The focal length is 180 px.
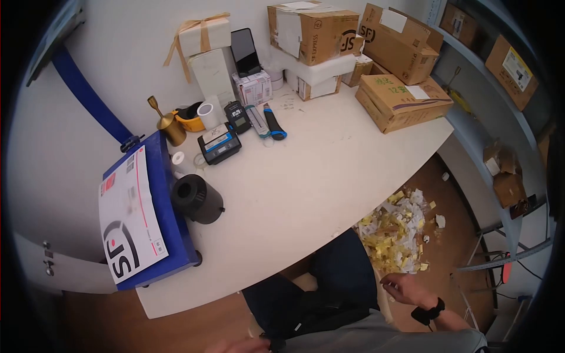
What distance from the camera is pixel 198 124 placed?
1.652ft

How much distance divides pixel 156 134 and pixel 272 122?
36.2 centimetres

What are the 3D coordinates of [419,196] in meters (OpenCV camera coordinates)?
(0.985, 0.156, 1.043)

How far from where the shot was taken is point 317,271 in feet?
1.922

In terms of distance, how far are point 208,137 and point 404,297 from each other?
0.684 metres

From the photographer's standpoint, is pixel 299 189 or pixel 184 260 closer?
pixel 184 260

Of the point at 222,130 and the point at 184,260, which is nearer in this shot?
the point at 184,260

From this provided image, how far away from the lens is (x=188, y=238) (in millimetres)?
341

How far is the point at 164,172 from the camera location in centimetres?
38.8

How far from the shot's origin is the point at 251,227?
1.412 ft

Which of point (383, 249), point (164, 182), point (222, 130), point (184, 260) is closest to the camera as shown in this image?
point (184, 260)

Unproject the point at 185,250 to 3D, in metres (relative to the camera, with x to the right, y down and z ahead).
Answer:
(-0.203, 0.154, 0.306)

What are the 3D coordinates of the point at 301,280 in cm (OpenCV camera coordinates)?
(6.4, 39.9, 60.1)

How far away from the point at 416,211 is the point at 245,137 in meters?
1.147

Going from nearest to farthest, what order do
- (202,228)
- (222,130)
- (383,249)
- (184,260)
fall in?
(184,260), (202,228), (222,130), (383,249)

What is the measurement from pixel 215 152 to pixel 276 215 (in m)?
0.234

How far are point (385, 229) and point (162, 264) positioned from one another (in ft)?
3.601

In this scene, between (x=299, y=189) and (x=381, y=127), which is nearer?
(x=299, y=189)

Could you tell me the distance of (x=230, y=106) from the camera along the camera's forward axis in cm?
47.6

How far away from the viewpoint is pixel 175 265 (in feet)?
0.963

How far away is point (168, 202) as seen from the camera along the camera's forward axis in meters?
0.348

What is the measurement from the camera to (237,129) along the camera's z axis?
0.513m

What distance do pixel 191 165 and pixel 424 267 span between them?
151.2cm
